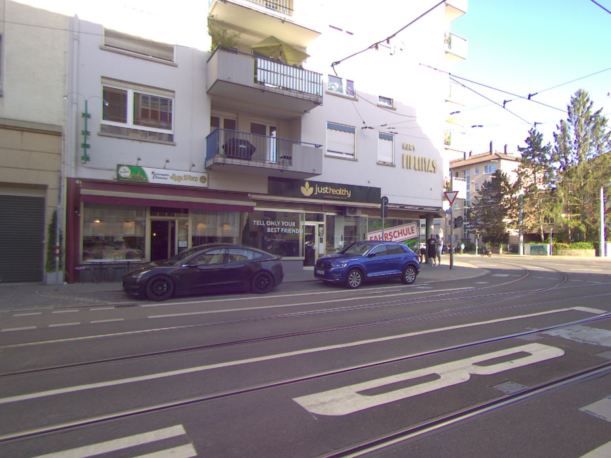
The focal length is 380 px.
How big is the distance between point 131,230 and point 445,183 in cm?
1853

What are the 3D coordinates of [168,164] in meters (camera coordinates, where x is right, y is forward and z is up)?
(-4.94, 13.82, 2.22)

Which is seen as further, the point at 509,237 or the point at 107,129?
the point at 509,237

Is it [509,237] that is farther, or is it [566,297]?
[509,237]

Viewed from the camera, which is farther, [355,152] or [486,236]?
[486,236]

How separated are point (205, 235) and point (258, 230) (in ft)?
35.9

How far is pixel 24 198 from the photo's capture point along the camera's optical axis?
12.1 meters

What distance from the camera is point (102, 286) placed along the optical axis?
437 inches

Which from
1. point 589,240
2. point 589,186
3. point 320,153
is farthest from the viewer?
point 589,186

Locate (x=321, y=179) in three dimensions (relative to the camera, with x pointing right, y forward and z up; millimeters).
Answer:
(718, 17008, 2145)

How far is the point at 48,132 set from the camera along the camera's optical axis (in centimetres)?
1206

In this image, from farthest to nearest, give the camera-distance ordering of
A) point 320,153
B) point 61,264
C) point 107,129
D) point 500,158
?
point 500,158 > point 320,153 > point 107,129 > point 61,264

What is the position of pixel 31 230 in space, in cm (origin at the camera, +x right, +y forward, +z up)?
(-860, 1213, -5)

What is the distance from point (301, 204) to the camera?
58.4 ft

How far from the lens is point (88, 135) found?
1262 cm

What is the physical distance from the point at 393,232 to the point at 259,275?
11.6 m

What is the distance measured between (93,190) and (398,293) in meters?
9.63

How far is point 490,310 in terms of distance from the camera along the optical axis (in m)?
7.71

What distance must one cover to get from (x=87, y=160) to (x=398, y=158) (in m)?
13.7

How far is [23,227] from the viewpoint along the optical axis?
39.5 feet

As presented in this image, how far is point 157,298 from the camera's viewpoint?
10030mm

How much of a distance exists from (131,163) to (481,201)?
55.5 metres

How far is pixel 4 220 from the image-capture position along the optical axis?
1179 centimetres
